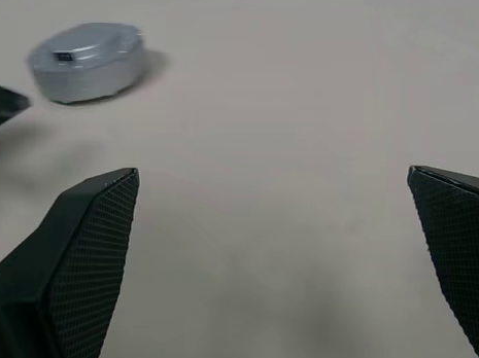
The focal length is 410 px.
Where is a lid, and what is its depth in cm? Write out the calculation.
Location: (89, 62)
Edge pixels: (32, 74), (145, 49)
Size in the image = √((145 − 32)² + (74 − 49)²) = 116 px
Physical size ≈ 8.6 cm
Depth = focal length × physical size ÷ size in the image = 410 × 8.6 ÷ 116 = 30.4 cm
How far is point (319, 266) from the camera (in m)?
0.169
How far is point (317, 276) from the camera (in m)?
0.165
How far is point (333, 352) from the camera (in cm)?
14.0
